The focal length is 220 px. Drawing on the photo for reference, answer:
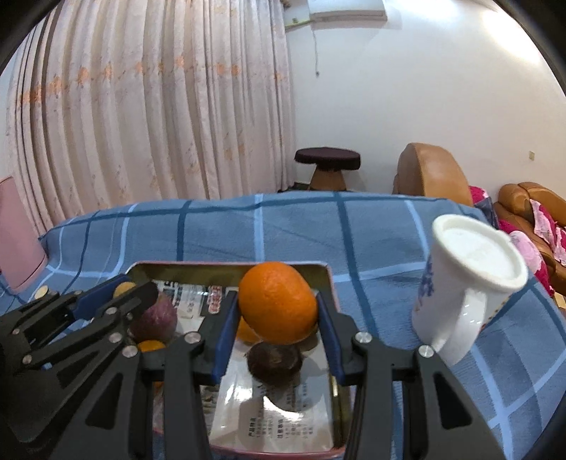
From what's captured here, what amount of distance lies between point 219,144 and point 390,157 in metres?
1.722

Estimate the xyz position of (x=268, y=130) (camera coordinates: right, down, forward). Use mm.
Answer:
(-72, -1067, 1869)

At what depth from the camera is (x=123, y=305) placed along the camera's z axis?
0.102 m

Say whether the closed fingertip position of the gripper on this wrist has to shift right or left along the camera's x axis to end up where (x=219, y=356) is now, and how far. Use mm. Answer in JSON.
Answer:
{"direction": "left", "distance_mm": 22}

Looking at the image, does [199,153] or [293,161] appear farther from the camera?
[293,161]

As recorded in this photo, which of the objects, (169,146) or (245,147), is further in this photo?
(245,147)

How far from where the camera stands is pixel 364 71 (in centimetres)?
154.9

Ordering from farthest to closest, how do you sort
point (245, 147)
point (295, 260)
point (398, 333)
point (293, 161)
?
point (293, 161) → point (245, 147) → point (295, 260) → point (398, 333)

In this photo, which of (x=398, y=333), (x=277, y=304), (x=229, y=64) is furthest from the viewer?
(x=229, y=64)

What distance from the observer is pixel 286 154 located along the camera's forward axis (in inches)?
88.33

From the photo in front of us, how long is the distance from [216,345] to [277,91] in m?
2.303

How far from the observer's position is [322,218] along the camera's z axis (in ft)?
0.844

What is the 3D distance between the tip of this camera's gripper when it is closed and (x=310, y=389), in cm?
7.3

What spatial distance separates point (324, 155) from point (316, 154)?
93 mm

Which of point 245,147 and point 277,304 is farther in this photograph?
point 245,147

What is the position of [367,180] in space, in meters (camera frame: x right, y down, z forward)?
(1.029, -0.694, 2.220)

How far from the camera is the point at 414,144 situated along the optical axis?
1009mm

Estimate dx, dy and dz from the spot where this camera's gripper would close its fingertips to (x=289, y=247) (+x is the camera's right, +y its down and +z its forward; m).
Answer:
(0.014, -0.031, 0.120)

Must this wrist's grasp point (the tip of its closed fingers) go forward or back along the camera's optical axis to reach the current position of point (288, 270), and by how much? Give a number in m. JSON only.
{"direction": "back", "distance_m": 0.019}

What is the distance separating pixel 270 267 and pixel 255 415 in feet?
0.349

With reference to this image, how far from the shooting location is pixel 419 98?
143.1 centimetres

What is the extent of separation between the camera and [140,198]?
1.058 m

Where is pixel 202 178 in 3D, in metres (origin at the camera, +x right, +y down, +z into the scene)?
(-0.486, -0.417, 1.326)

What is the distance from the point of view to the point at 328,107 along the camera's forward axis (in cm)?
196.8

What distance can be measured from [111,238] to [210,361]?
0.315 meters

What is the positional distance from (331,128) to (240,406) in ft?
8.131

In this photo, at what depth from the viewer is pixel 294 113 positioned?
213.2 cm
